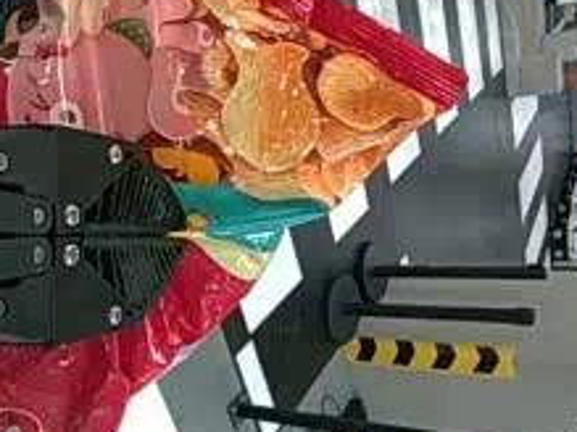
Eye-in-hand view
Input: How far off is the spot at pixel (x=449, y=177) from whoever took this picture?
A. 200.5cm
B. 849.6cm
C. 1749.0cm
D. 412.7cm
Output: D. 412.7cm
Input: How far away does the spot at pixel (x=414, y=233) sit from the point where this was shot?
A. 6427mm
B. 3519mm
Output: B. 3519mm
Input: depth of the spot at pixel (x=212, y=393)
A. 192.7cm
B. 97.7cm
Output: A. 192.7cm
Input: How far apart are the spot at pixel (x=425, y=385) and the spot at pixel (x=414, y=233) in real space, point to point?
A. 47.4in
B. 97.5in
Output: A. 47.4in
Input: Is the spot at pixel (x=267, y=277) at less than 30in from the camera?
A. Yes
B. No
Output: B. No
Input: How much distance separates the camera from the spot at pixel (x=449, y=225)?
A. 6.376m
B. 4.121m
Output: B. 4.121m
